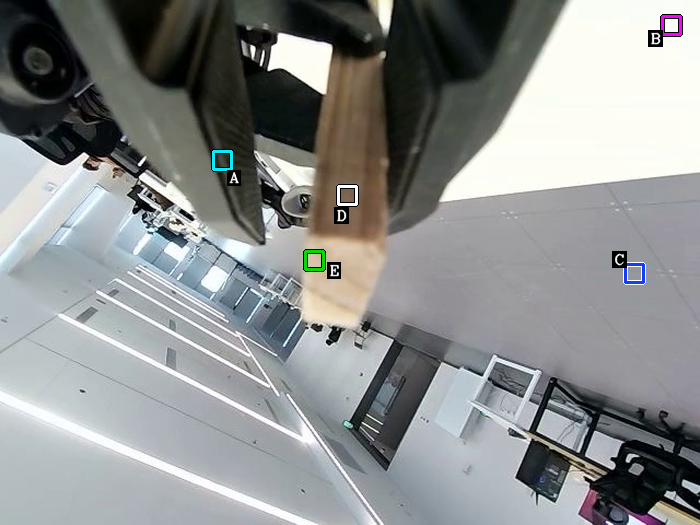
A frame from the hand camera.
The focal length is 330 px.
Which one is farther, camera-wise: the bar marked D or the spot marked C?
the spot marked C
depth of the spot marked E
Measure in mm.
72 millimeters
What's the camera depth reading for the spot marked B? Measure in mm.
274 millimeters
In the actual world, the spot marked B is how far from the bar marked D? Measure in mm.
394 millimeters
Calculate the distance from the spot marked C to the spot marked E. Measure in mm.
2034 millimeters
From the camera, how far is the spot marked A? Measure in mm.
63 millimeters
